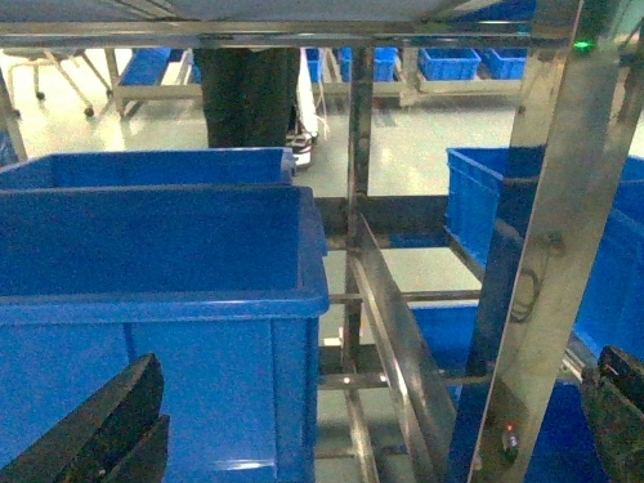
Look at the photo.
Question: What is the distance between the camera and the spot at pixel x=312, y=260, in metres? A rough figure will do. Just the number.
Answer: 0.42

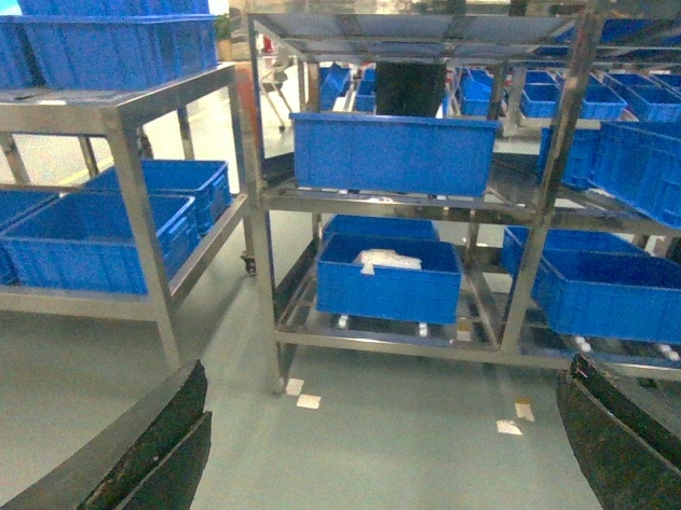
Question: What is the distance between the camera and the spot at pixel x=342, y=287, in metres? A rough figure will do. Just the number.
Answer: 1.28

